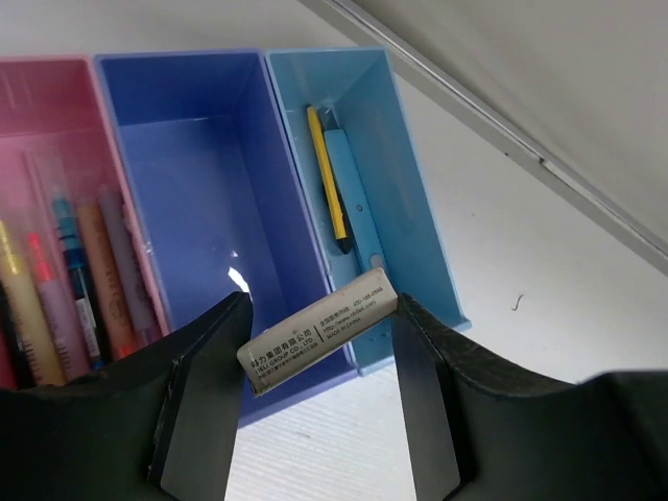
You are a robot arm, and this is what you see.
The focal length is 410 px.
the beige paper-sleeved eraser at pixel 318,331 camera range: 129 mm
the surface at 93,284 camera range: 214 mm
the light-blue box at pixel 412,198 camera range: 240 mm
the surface at 215,356 camera range: 104 mm
the surface at 616,19 camera range: 266 mm
